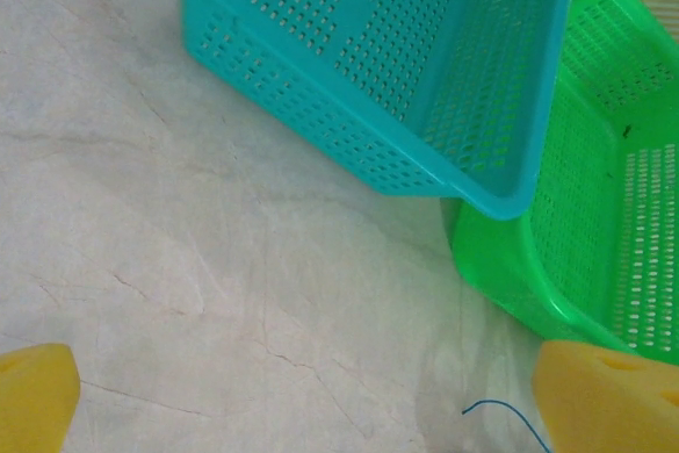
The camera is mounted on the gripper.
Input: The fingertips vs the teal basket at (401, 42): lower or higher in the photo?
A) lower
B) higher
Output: A) lower
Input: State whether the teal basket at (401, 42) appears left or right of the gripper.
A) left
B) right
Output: B) right
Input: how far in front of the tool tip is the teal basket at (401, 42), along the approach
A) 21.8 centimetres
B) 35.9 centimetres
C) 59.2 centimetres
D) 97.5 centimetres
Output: B) 35.9 centimetres
